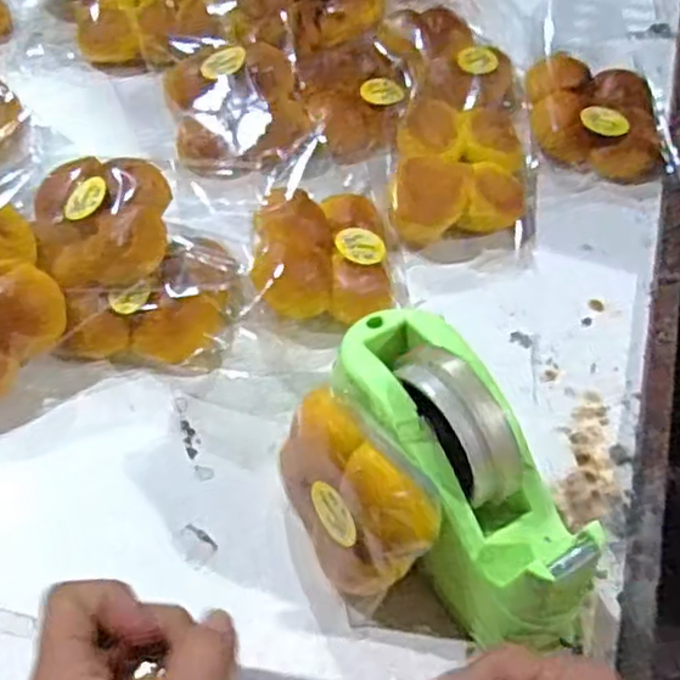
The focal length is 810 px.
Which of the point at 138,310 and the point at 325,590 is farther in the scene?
the point at 138,310

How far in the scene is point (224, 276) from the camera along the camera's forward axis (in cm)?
57.5

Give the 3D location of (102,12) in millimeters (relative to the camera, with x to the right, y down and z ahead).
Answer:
(-229, -316, 761)

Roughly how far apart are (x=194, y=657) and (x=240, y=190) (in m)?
0.437

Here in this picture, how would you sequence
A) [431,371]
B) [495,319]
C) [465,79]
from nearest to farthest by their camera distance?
[431,371]
[495,319]
[465,79]

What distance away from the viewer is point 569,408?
585mm

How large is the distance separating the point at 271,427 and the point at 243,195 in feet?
0.677

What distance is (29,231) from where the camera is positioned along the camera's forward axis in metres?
0.543

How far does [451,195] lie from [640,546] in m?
0.299

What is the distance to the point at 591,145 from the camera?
0.699 meters

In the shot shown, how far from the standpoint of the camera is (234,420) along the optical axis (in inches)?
21.98

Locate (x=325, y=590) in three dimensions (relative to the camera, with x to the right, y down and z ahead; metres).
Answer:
(-0.009, 0.155, 0.502)

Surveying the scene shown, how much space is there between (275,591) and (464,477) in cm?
14.4

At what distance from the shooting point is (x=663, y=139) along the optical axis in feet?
2.398

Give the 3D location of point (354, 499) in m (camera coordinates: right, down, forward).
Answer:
(0.008, 0.087, 0.444)

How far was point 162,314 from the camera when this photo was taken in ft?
1.836

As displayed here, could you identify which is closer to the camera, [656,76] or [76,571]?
[76,571]

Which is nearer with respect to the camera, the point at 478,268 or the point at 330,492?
the point at 330,492

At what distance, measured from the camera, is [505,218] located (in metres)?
0.665

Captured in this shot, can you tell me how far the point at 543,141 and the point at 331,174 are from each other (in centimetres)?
18.9

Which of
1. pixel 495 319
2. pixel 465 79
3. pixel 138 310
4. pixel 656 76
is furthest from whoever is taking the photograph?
pixel 656 76

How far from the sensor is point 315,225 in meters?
0.603

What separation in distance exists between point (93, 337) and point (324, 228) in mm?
188
